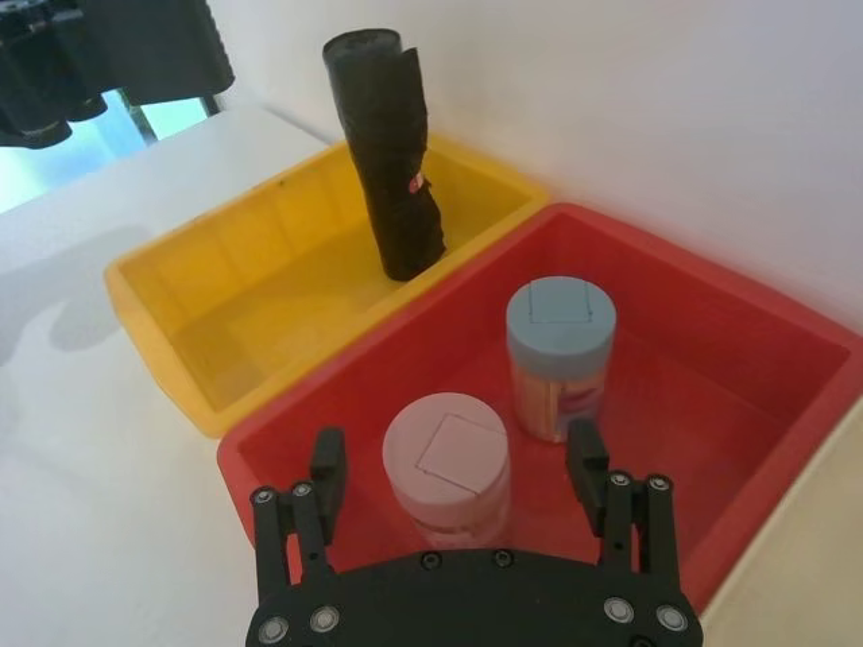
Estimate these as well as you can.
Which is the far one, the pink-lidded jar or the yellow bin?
the yellow bin

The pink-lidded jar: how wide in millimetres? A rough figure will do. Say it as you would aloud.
forty-seven millimetres

